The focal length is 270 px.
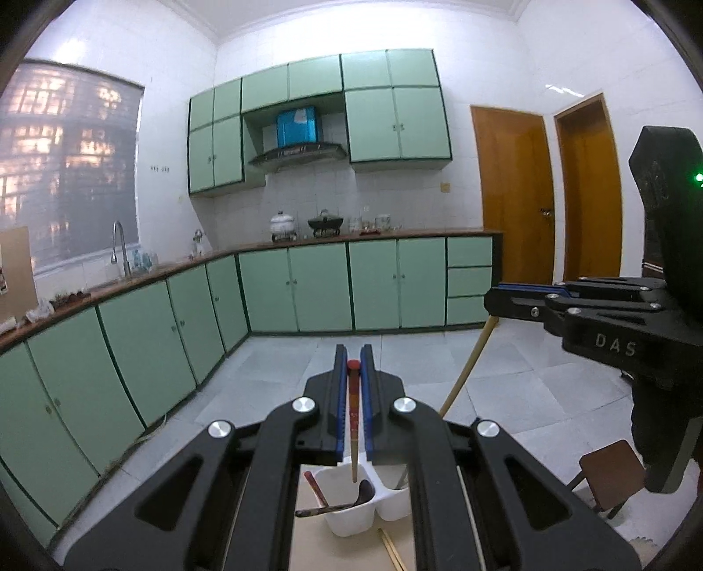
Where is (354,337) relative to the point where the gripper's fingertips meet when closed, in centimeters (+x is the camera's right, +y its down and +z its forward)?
(1.2, 36.4, 200.2)

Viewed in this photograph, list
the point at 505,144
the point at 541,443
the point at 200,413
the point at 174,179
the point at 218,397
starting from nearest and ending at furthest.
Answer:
the point at 541,443 → the point at 200,413 → the point at 218,397 → the point at 174,179 → the point at 505,144

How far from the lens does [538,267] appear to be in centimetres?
234.0

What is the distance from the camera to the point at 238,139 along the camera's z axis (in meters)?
1.929

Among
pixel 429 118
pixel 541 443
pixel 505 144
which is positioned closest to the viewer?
pixel 541 443

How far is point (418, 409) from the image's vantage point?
3.05 inches

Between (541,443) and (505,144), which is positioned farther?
(505,144)

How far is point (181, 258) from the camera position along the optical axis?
2050 millimetres

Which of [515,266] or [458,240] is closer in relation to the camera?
[458,240]

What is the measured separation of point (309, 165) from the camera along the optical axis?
2375 mm

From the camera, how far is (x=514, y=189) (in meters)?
2.176

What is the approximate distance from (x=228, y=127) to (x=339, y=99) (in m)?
1.014

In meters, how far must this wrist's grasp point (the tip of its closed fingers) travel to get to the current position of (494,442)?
0.082

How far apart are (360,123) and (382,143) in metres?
0.241

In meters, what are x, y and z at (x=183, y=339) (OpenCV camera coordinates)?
(-1.019, 0.308, 1.371)

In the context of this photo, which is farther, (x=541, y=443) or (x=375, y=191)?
(x=375, y=191)

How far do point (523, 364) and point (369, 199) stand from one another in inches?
74.07

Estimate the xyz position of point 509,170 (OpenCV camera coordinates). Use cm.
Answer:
(151.9, -115.0, 213.3)

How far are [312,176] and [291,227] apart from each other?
23.12 inches

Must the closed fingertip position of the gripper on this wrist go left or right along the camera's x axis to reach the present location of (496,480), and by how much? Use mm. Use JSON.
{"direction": "right", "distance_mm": 36}

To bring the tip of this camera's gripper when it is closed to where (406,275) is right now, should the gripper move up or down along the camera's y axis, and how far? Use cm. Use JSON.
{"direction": "up", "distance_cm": 12.7}

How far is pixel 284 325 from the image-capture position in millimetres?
2229

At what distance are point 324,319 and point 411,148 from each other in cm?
151.0

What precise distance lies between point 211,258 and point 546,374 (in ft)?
7.814

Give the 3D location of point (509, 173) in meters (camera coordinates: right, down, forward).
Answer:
(1.528, -1.116, 2.141)

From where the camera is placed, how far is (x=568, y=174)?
75.55 inches

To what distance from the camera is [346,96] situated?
1.743m
